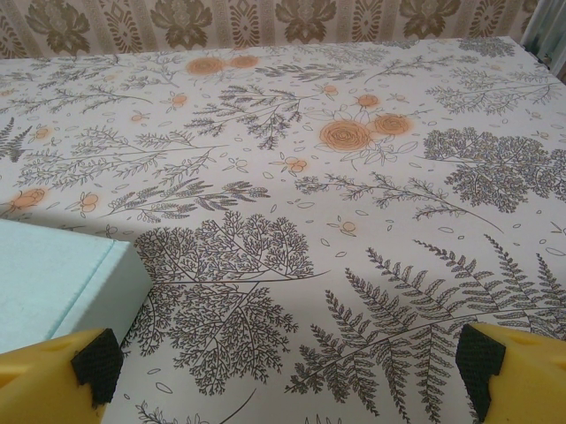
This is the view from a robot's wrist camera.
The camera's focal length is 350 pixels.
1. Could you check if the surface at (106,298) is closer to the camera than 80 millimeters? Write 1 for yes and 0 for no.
0
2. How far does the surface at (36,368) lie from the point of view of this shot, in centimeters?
Around 6.8 centimeters
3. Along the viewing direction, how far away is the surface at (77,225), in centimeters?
Around 22.1 centimeters
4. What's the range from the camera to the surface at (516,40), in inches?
Around 16.5 inches
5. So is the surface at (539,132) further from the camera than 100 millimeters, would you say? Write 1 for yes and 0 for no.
1
